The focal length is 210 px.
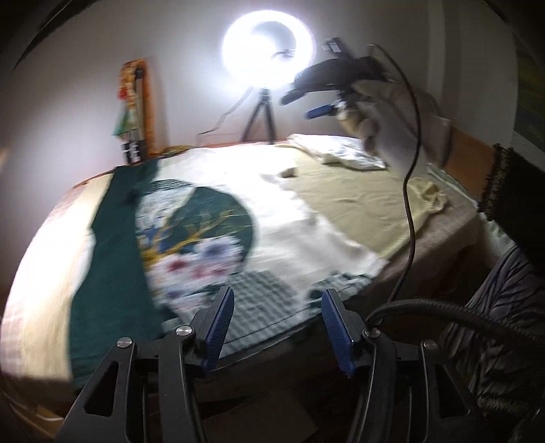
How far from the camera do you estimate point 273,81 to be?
0.52m

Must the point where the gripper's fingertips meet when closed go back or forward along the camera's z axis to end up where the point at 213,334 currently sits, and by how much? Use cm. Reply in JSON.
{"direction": "back", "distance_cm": 5.5}

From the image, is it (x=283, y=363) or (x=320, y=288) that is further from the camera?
(x=320, y=288)

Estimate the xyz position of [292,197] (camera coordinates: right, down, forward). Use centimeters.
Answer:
(3.0, -6.0, 33.5)

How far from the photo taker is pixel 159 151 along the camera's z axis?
55.0 centimetres

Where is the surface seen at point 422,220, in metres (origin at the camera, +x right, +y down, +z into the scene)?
(0.261, -0.026, 0.301)

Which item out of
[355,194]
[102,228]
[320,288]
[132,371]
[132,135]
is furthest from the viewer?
[132,135]

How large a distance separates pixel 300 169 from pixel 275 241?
25.1 cm

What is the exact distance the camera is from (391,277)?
202mm

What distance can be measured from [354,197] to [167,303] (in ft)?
1.08

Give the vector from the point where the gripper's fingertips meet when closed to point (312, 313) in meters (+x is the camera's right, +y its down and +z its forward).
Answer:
(0.034, 0.035, 0.043)

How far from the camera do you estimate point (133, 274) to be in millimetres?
190

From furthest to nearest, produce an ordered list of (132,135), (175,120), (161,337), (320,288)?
(175,120), (132,135), (320,288), (161,337)

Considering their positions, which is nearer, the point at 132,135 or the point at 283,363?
the point at 283,363

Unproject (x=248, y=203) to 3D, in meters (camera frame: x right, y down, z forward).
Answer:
(-0.040, -0.048, 0.315)

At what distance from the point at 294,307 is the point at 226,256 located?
94 millimetres

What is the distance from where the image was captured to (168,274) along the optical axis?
197 millimetres

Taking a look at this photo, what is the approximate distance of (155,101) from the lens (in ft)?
1.51

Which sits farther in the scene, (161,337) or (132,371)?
(161,337)

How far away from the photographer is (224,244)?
0.784ft

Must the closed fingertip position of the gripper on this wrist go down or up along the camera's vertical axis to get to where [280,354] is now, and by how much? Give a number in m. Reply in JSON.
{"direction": "down", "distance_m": 0.061}

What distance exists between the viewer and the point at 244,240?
0.810 feet

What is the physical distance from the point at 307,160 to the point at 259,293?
404 mm

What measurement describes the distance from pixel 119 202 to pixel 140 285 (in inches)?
9.34

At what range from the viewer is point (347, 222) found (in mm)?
287

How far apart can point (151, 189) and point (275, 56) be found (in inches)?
21.36

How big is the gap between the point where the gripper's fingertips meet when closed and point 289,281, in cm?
7.4
